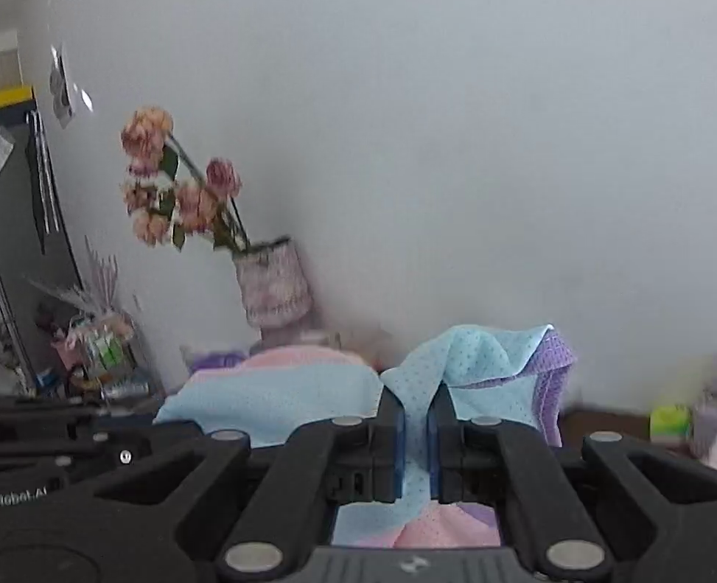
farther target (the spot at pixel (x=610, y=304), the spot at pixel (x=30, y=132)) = the spot at pixel (x=30, y=132)
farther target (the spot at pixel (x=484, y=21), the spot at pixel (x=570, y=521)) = the spot at pixel (x=484, y=21)
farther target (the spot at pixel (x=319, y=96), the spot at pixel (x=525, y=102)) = the spot at pixel (x=319, y=96)
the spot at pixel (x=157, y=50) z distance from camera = 48.1 inches
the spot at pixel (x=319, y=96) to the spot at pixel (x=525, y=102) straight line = 15.0 inches
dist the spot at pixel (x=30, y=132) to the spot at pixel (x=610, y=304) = 131.3 inches
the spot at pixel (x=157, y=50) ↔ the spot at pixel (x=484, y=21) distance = 37.6 inches
